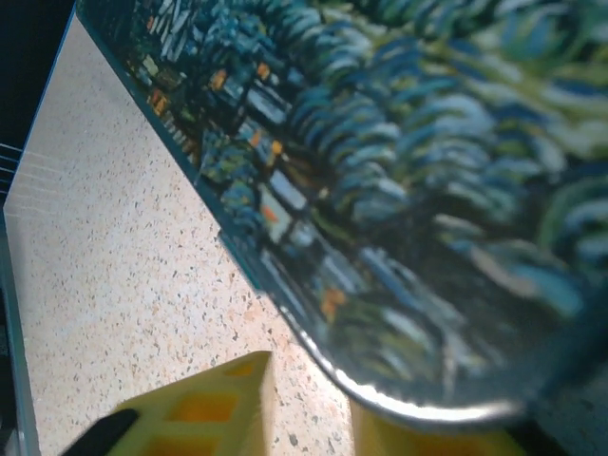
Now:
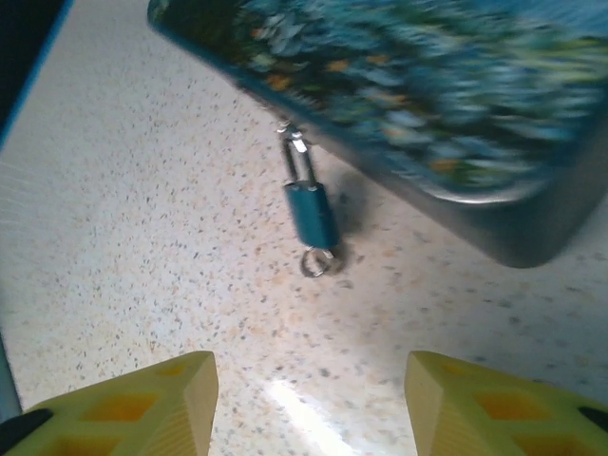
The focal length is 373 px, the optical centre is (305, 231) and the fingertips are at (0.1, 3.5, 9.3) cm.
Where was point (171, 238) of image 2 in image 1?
[154, 251]
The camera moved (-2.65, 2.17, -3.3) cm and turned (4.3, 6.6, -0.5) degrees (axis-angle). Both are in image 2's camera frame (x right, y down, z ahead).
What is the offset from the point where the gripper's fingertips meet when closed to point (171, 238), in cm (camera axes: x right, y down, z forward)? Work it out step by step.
Same point in image 1: (154, 251)
Lens distortion: small
Without the rotation = (154, 251) rotated by (-4.3, -6.6, 0.5) degrees = (100, 280)
Parallax in x = 100 - 171 = -71 px
Pixels from centre = 100 - 305 = -205 px
Depth = (focal length * move right - pixels from centre * move ahead) / parallax = (373 * (-2.65) - (-205) * (-3.3)) / (-71) = (-988.45 - 676.5) / (-71) = -1664.95 / (-71) = 23.4 cm
Right of the camera = (x - centre x) * depth / focal length = (171 - 305) * 23.4 / 373 = -8.4 cm
Down from the camera = (y - centre y) * depth / focal length = (238 - 231) * 23.4 / 373 = 0.4 cm
Offset = (right, down, depth) - fingertips = (-8.4, 0.4, 23.4) - (0.1, 3.5, 9.3) = (-8.5, -3.1, 14.1) cm
Between the fingers? no
